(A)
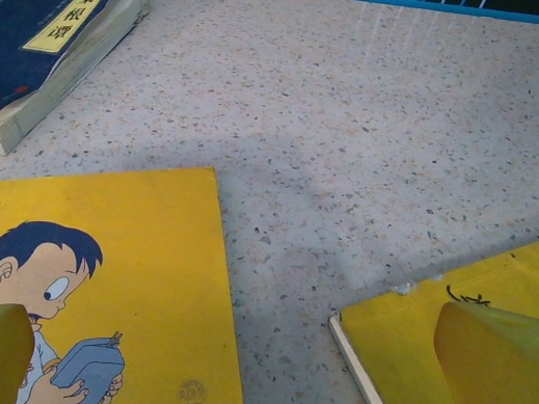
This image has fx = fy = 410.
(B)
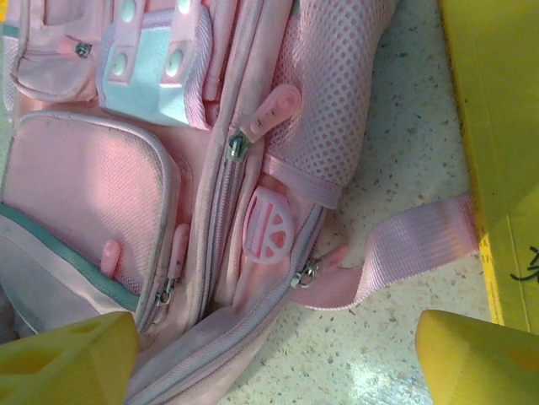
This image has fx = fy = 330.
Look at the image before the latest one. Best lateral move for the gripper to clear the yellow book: right.
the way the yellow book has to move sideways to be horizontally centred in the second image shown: left.
